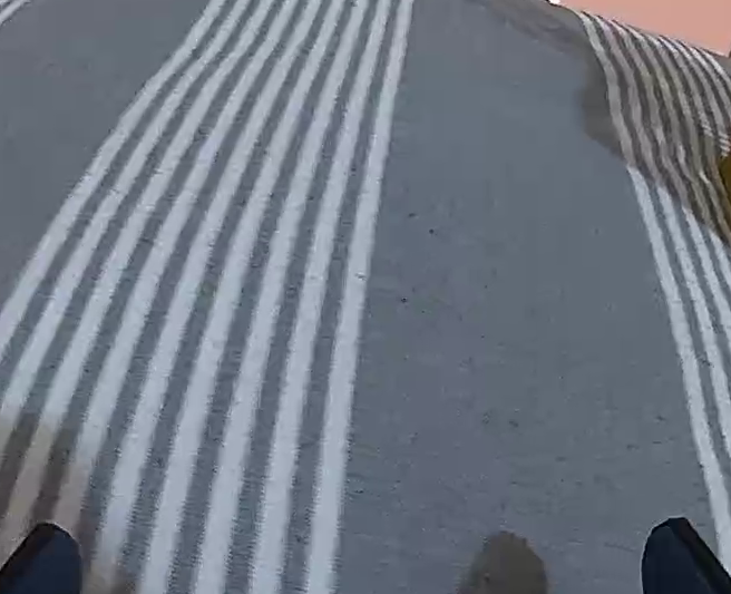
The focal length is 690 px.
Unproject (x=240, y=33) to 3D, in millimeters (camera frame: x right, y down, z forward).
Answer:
(-52, -110, 270)

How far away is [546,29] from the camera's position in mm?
320

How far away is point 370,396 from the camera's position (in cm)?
15.7

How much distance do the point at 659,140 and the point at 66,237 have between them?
23.4 centimetres

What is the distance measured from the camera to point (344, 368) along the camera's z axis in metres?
0.161

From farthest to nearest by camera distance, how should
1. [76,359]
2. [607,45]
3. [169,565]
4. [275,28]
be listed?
1. [607,45]
2. [275,28]
3. [76,359]
4. [169,565]

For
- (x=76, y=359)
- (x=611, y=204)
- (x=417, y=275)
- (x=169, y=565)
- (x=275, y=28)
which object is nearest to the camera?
(x=169, y=565)

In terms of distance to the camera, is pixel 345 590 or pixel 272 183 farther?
pixel 272 183

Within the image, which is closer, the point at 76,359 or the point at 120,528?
the point at 120,528

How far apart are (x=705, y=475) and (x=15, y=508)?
0.161 meters

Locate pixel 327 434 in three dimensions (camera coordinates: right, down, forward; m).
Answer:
(-0.008, 0.030, 0.148)

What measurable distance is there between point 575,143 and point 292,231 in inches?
4.90

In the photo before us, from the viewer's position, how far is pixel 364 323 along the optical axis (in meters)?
0.172

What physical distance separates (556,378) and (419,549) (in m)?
0.061

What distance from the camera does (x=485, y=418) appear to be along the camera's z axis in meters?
0.157

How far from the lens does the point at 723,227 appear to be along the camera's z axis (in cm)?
23.9

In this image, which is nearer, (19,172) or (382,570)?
(382,570)

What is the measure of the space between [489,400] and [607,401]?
3.3 centimetres

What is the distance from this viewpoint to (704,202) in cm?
24.7

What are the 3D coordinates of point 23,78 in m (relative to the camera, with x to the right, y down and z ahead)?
(-0.128, -0.084, 0.229)

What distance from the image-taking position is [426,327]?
17.4cm

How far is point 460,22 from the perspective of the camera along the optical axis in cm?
30.6

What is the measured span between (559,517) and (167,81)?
0.639 feet
